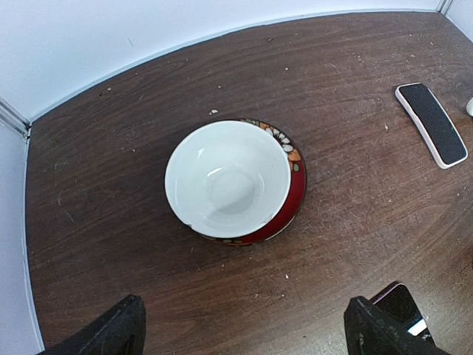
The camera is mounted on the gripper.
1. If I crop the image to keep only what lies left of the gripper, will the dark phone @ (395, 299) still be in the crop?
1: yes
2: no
2: no
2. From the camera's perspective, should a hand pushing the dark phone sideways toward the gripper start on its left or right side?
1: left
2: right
2: right
